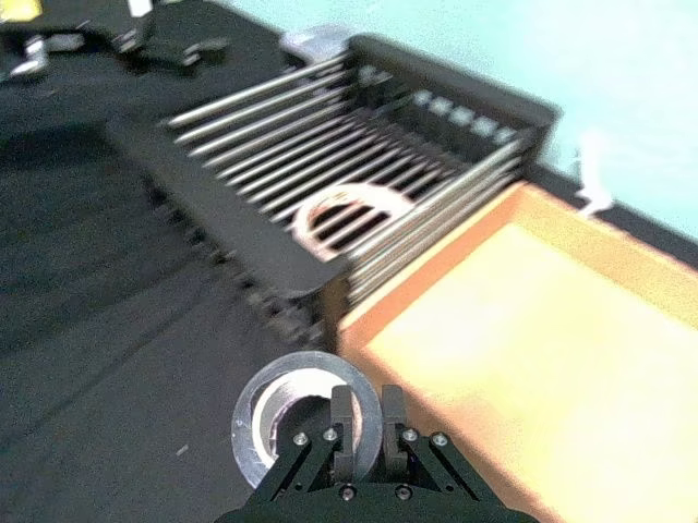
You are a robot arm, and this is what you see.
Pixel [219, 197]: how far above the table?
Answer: 8.7 centimetres
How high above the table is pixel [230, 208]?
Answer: 8.7 centimetres
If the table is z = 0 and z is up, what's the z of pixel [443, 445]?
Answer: 9.9 centimetres
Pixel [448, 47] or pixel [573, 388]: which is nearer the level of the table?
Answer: pixel [573, 388]
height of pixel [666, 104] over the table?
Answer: 8.6 centimetres
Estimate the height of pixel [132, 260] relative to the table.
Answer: 0.0 centimetres
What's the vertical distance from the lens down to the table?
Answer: 24.0 centimetres
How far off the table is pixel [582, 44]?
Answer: 10.7 centimetres
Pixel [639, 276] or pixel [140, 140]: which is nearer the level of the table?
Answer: pixel [639, 276]
